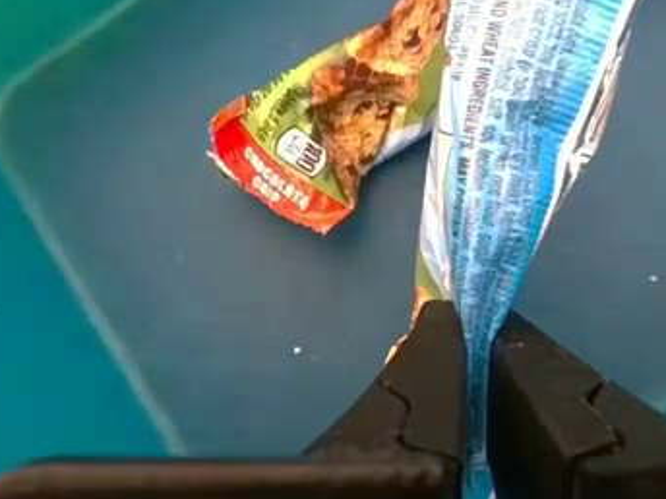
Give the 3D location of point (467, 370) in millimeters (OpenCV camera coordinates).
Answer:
(18, 16, 81)

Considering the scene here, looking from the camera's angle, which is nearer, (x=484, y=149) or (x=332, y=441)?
(x=332, y=441)

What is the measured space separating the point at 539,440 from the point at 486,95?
4.6cm

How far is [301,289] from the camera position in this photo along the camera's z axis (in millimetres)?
157

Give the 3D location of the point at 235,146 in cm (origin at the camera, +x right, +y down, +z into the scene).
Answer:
(-2.1, -2.2, 13.7)

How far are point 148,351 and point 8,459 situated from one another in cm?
4.6

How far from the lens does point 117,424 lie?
14.9 centimetres

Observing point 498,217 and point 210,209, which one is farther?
point 210,209

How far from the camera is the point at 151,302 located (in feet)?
0.540

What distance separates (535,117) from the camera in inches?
3.32

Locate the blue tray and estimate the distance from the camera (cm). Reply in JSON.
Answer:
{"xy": [117, 43], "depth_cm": 17.6}

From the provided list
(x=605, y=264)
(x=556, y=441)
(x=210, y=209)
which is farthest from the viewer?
(x=210, y=209)

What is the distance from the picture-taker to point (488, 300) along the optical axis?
0.091 m

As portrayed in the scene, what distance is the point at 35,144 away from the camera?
0.177m

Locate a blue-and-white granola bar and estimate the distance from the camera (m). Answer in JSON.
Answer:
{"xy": [531, 99], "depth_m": 0.084}

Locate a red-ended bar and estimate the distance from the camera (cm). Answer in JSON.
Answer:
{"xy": [337, 130], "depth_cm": 14.1}

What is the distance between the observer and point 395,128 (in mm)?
144

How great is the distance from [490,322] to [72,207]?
0.407 feet

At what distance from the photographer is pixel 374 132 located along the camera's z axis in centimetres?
14.4

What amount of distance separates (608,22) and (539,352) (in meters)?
0.046
